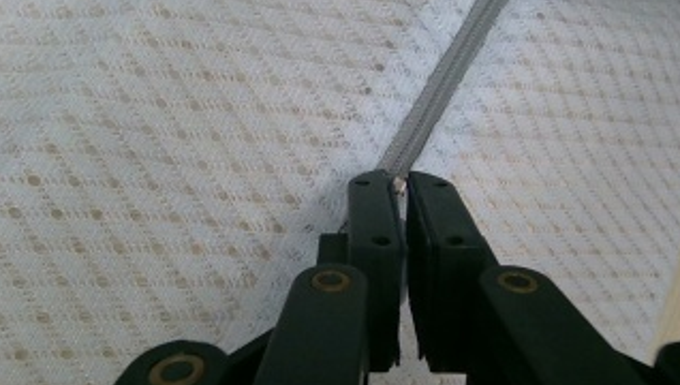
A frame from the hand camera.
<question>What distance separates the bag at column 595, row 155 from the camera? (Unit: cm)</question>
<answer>It's about 12.9 cm away.</answer>
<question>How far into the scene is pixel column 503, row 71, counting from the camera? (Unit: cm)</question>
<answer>About 12.7 cm.</answer>
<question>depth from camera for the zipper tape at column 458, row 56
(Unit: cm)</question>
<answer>It's roughly 12.5 cm from the lens.</answer>
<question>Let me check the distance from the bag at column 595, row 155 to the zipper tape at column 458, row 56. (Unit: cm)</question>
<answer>I'd say 4.9 cm.</answer>
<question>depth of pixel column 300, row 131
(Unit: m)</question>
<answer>Roughly 0.114 m from the viewpoint.</answer>
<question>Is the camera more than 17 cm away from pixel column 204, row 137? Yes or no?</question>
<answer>no</answer>
